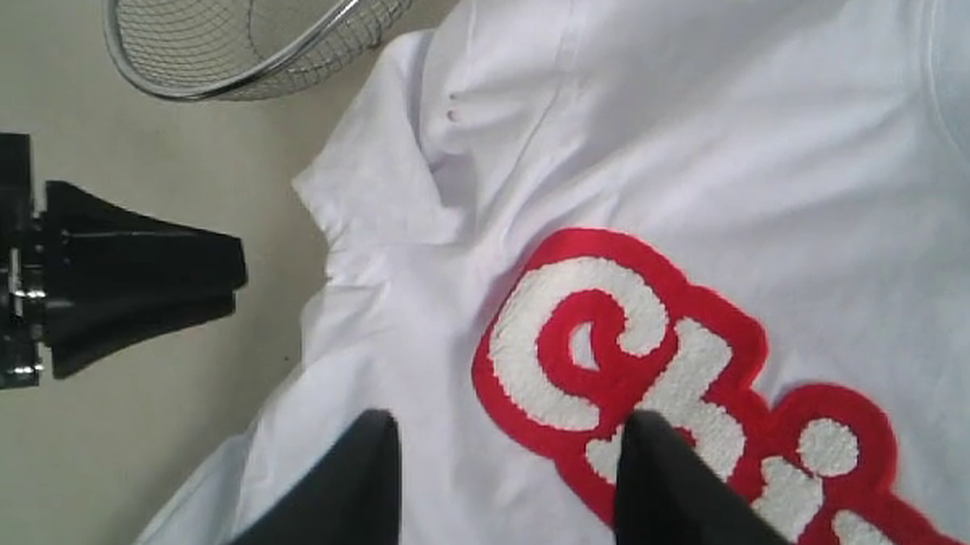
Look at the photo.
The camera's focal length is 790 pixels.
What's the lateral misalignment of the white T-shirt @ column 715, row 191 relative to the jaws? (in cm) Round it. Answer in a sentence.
The lateral offset of the white T-shirt @ column 715, row 191 from the gripper fingertips is 8 cm to the right.
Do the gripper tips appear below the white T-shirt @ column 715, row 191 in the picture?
Yes.
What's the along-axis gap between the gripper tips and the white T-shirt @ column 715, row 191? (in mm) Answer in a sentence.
Along where the gripper points, the separation between its tips and the white T-shirt @ column 715, row 191 is 181 mm.
